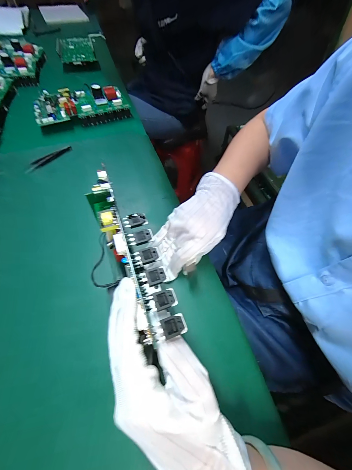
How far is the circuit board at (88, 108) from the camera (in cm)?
51.6
